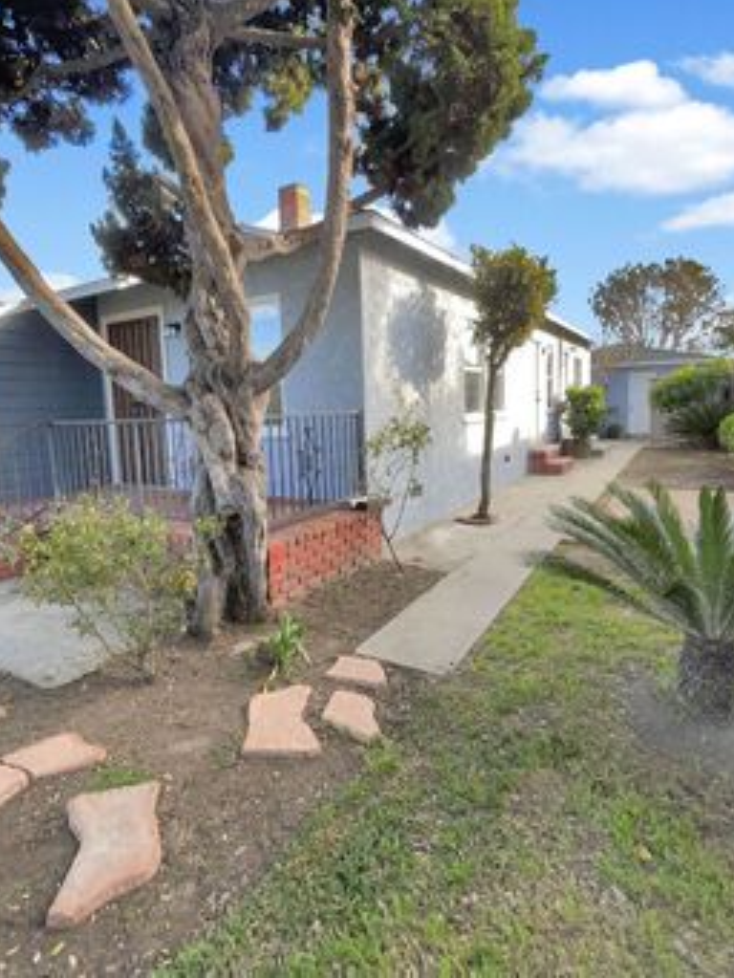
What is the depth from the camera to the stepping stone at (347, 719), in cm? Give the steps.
Opposite edges: (323, 707), (381, 734)
Actual span across the view ≈ 34.9 cm
Span in the image = √((381 − 323)² + (734 − 707)²) = 64 px
Focal length ≈ 560 px
Distance from the camera = focal length × actual span ÷ span in the image = 560 × 34.9 ÷ 64 = 305.4 cm
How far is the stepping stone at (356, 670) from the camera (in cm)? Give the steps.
Opposite edges: (328, 668), (387, 681)
Actual span across the view ≈ 38.3 cm
Span in the image = √((387 − 328)² + (681 − 668)²) = 60 px
Distance from the camera = focal length × actual span ÷ span in the image = 560 × 38.3 ÷ 60 = 357.5 cm
